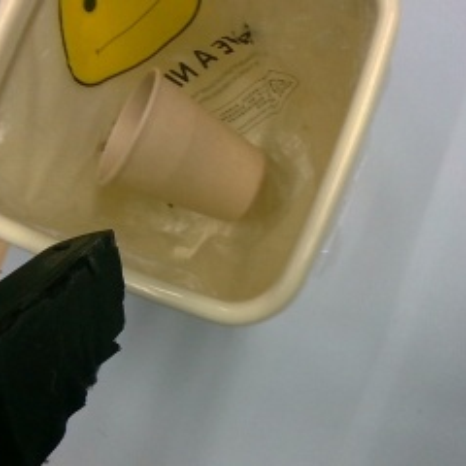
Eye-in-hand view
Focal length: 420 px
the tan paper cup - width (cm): 5.6
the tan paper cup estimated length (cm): 9.5
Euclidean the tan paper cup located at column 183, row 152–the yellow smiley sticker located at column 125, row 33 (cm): 7.7
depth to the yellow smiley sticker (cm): 23.2
